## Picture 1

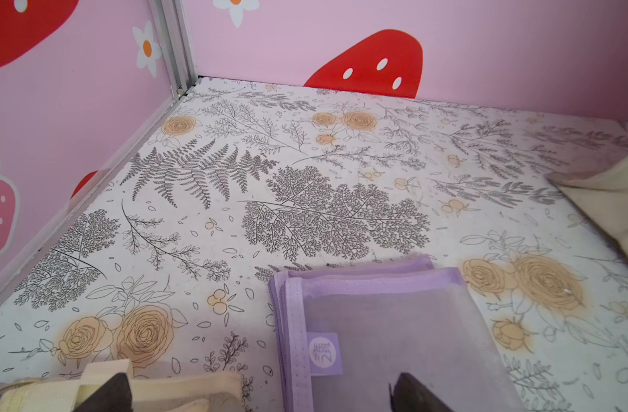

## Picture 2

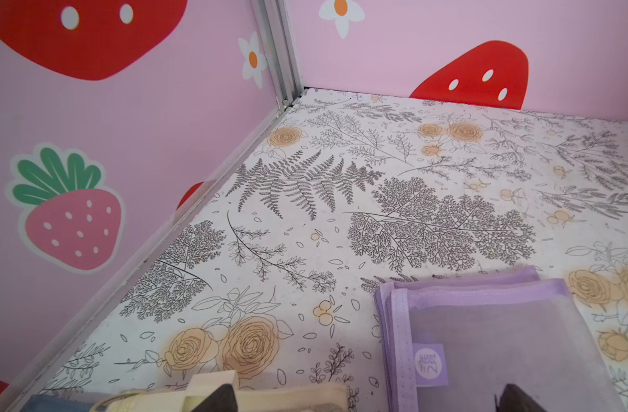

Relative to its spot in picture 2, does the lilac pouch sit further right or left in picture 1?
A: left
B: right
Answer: A
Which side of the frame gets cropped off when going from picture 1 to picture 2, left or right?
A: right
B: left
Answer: A
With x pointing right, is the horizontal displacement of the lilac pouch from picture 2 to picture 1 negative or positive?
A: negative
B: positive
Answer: A
